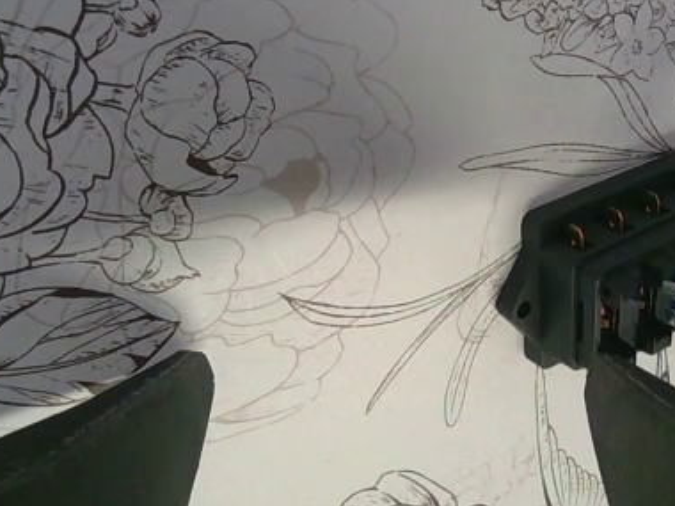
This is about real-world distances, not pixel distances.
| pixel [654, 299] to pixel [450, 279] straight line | 6 cm |
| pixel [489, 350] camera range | 21 cm |
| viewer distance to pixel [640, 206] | 20 cm |
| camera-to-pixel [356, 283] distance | 18 cm |
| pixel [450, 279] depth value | 19 cm |
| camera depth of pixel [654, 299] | 19 cm |
